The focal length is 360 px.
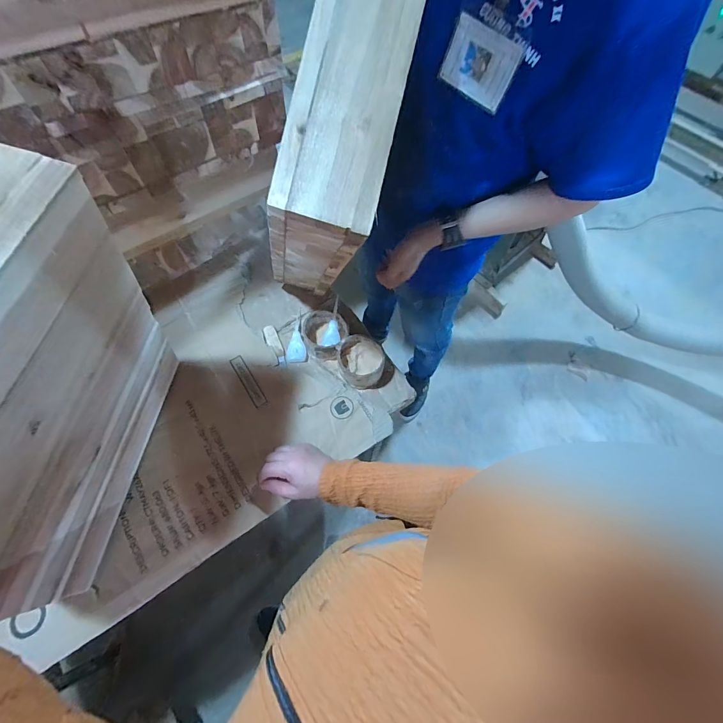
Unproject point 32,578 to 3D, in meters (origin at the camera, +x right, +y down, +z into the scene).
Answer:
(-0.333, 0.220, 0.361)

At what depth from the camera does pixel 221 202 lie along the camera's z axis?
0.664 metres

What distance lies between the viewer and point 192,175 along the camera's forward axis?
580 mm

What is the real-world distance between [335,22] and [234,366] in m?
0.498

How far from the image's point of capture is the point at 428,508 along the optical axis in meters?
0.431

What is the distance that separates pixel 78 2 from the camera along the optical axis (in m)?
0.348

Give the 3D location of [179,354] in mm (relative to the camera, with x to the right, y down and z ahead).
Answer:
(-333, -12, 652)

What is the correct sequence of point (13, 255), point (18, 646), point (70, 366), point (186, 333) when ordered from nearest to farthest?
point (13, 255) → point (70, 366) → point (18, 646) → point (186, 333)

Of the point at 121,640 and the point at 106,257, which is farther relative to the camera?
the point at 121,640

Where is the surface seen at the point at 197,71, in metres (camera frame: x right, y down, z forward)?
(-0.226, -0.399, 0.491)

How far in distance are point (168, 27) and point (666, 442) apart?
1980mm

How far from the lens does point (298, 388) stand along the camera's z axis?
2.078 feet

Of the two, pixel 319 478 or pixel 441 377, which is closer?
pixel 319 478

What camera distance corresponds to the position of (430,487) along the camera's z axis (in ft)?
1.409

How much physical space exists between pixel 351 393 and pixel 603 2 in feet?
1.835

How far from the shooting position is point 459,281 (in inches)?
32.28

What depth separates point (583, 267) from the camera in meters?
1.313

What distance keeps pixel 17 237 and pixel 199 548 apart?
0.451 m

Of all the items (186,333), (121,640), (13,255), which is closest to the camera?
(13,255)

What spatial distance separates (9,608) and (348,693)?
0.352 m

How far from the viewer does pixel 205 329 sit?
67.9cm

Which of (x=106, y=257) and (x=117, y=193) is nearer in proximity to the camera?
(x=106, y=257)

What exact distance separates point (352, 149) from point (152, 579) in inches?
23.93
